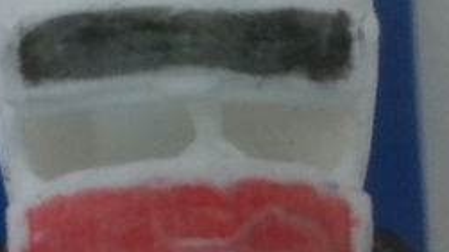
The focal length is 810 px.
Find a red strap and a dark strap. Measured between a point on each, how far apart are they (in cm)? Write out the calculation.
Red strap: pixel (190, 231), depth ≈ 8.9 cm
Dark strap: pixel (186, 49), depth ≈ 9.3 cm
Difference in the image plane ≈ 2.0 cm
Depth difference = 9.3 − 8.9 = 0.4 cm
Straight-line distance = √(difference in the image plane² + depth difference²) = √(2.0² + 0.4²) = 2.0 cm
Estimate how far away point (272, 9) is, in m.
0.09
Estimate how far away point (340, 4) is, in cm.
9.5
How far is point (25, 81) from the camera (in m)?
0.10
